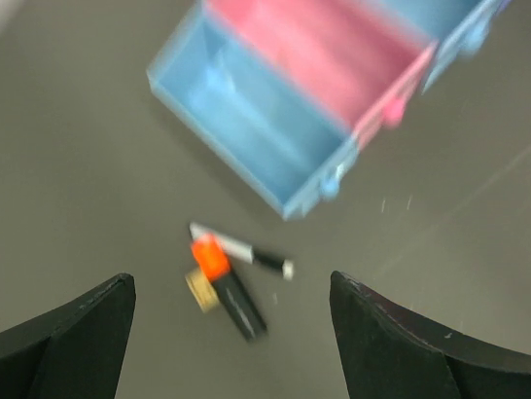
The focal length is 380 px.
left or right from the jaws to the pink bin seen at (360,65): Right.
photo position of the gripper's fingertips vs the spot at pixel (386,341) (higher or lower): Higher.
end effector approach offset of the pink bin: 9.8 inches.
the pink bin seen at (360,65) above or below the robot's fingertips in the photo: Above.
